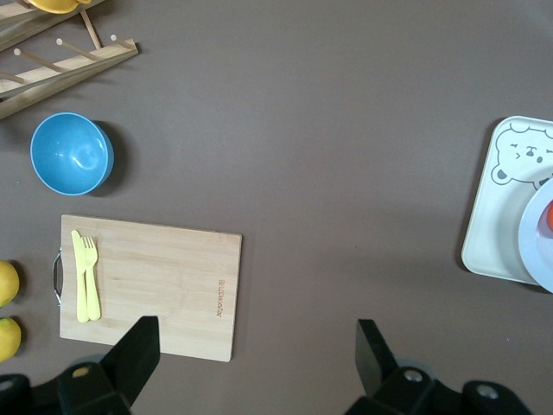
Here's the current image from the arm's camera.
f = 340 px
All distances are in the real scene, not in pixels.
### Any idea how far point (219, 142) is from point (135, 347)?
approx 49 centimetres

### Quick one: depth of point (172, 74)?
That's 57 centimetres.

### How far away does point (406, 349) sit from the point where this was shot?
Looks like 60 centimetres.

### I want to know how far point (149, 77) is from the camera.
Close to 57 centimetres.

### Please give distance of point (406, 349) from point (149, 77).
The distance is about 66 centimetres.

